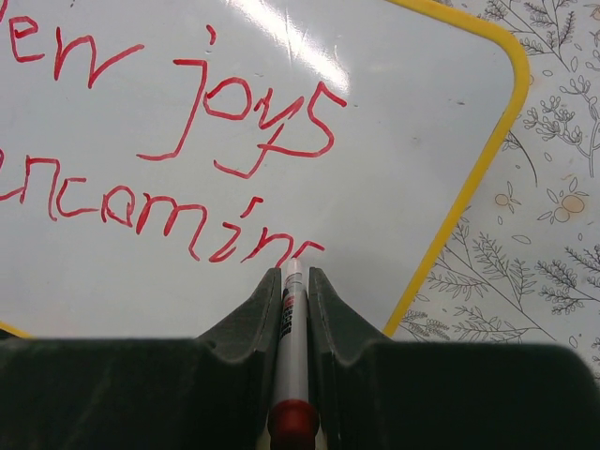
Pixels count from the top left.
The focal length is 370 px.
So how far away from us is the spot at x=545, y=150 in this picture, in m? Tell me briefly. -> About 0.249m from the camera.
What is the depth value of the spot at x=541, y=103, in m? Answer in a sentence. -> Its depth is about 0.254m.
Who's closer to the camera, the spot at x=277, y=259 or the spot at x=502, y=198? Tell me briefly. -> Should be the spot at x=277, y=259.
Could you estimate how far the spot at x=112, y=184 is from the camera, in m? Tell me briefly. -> Estimated at 0.201m.
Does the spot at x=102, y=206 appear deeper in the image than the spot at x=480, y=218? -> no
